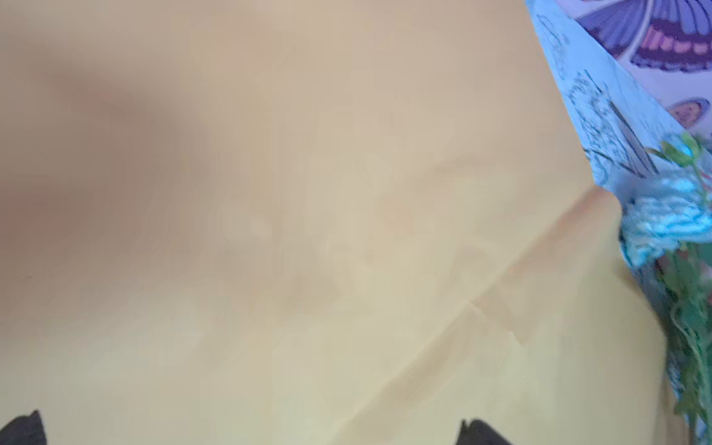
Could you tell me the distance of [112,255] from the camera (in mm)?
165

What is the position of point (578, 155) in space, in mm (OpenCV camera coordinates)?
(208, -64, 487)

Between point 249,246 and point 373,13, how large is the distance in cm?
19.1

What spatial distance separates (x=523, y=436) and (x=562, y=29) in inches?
15.38

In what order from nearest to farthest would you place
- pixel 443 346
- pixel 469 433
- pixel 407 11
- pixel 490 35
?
pixel 469 433 → pixel 443 346 → pixel 407 11 → pixel 490 35

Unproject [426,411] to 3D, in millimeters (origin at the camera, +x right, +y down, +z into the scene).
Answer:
(38, 106, 282)

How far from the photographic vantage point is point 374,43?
0.306 meters

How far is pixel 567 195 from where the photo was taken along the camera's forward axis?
454mm

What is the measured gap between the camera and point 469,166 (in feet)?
1.171

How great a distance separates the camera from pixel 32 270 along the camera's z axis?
14.4 centimetres

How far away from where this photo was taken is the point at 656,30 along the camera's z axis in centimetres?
60.9

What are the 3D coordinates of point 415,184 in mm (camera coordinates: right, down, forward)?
(36, -25, 311)

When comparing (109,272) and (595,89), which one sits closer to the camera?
(109,272)

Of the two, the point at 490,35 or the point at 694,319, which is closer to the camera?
the point at 490,35

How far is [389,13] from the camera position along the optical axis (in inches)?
12.70

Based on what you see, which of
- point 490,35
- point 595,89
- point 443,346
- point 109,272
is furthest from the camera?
point 595,89

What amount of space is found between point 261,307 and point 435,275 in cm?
13.7

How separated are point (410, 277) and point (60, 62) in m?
0.228

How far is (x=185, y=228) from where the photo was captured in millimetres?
190

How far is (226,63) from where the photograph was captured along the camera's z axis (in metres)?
0.219

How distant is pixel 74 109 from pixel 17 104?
0.072 ft

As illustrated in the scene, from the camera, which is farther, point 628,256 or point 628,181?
point 628,181

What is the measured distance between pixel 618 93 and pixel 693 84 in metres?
0.179
